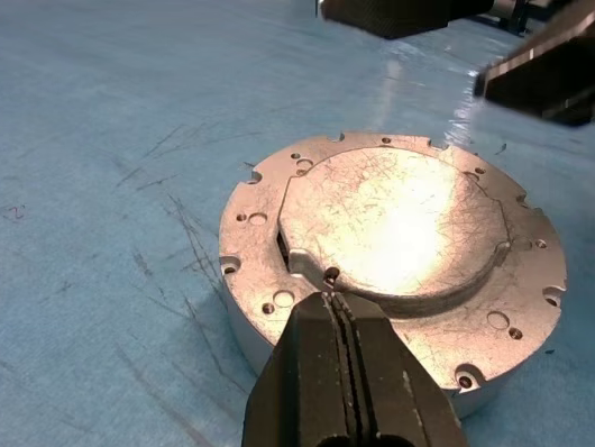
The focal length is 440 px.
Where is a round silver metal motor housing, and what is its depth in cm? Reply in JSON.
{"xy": [417, 227], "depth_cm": 12.0}
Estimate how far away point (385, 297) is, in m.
0.106
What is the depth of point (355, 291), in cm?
10.6
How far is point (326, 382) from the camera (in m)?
0.066
